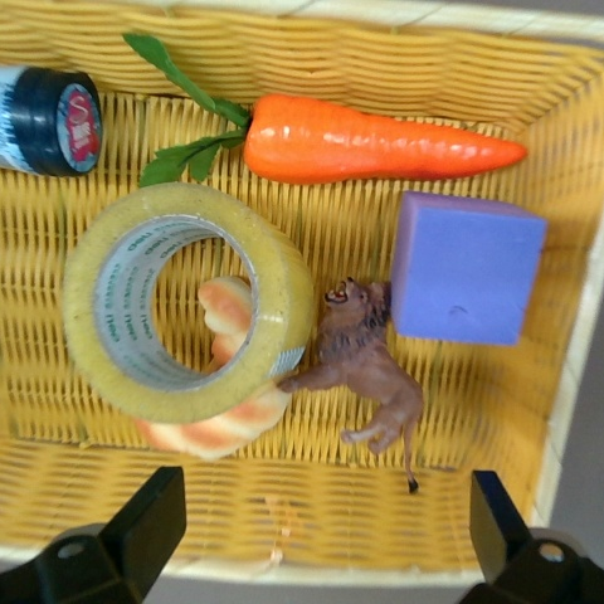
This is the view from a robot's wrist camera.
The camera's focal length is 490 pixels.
Query: Which one's closer to my fingers, the tape at x=116, y=263 or the toy lion? Use a full sentence.
Result: From the fingertips, the nearer of the tape at x=116, y=263 and the toy lion is the toy lion.
Query: Which one's closer to my fingers, the purple block or the carrot at x=303, y=141? Use a full sentence.
Result: From the fingertips, the nearer of the purple block and the carrot at x=303, y=141 is the purple block.
Query: alignment move for the yellow basket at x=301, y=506? [m] Use a full sentence.
Result: To center the yellow basket on the tool axis, the gripper moves 0.027 meters to the left and 0.082 meters down.
Query: Is the yellow basket still farther away than 0.1 meters along the line the tool tip is pointing? (Y/N)
Result: Y.
